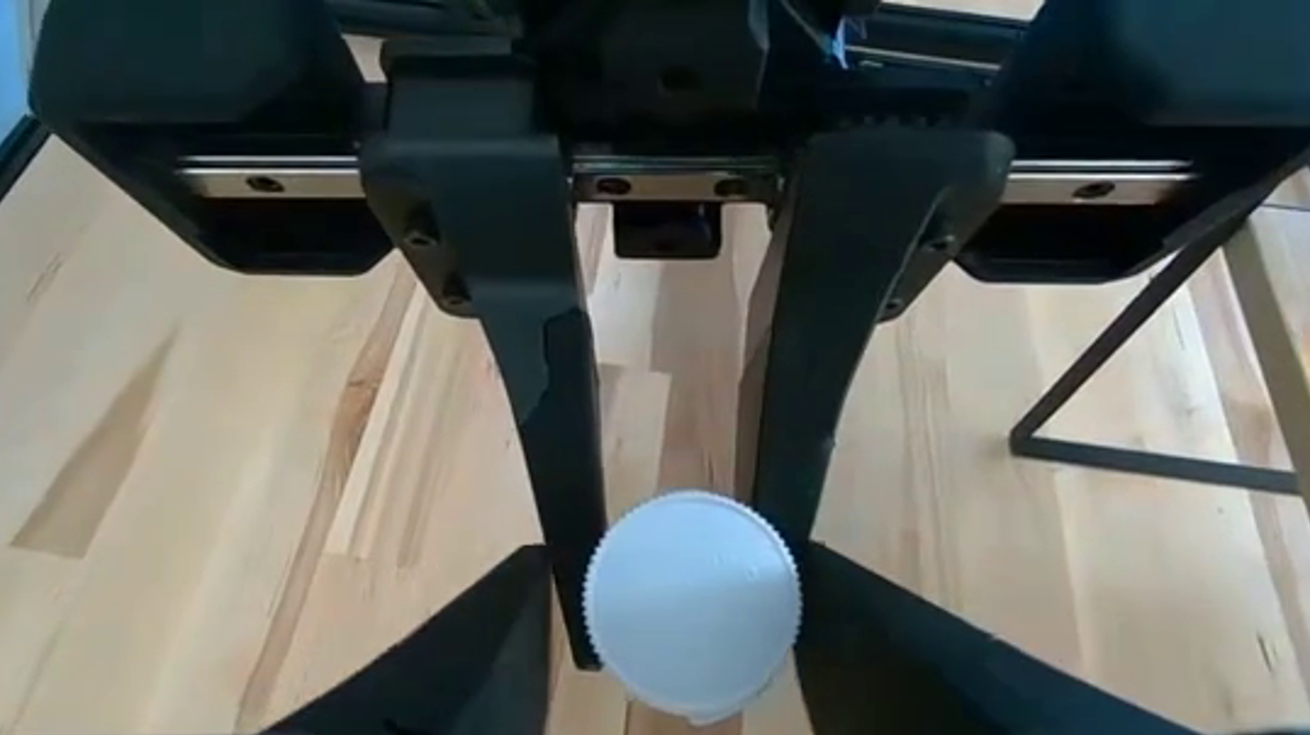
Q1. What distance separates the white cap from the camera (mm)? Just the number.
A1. 93

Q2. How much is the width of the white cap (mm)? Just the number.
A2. 26

